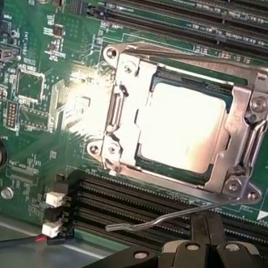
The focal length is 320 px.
- Could you figure out which of the motherboard at <21, 83> and pixel <115, 5> is farther away? Tell me briefly.
- The motherboard at <21, 83>.
- Please compute the straight-line distance between pixel <104, 184> and the memory slot bank at <165, 208>. Tell me briefly.
- Somewhere around 38 millimeters.
- The memory slot bank at <165, 208> or pixel <112, 265>: which one is nearer the camera? Tell me briefly.
- Pixel <112, 265> is closer to the camera.
